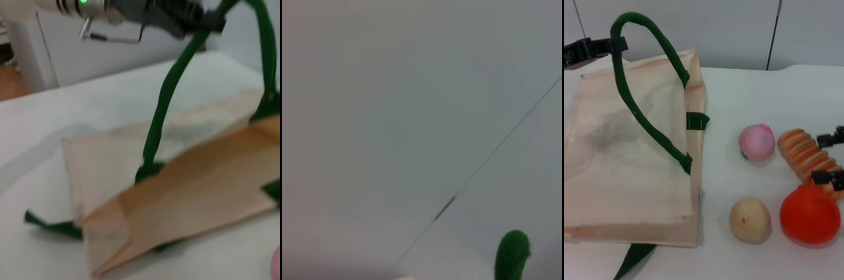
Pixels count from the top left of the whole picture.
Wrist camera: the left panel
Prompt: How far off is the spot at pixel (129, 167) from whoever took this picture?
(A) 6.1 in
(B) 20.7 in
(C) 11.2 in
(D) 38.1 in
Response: (B)

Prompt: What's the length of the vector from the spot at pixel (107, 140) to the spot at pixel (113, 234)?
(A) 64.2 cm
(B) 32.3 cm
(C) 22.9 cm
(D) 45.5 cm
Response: (C)

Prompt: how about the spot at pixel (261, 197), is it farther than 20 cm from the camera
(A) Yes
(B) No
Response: (A)

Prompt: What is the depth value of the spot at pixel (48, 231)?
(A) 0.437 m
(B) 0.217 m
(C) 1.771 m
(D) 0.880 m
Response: (A)

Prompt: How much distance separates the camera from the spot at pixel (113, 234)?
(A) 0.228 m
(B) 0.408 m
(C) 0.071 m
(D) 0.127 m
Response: (B)

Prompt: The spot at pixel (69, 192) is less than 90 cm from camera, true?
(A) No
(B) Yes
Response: (B)

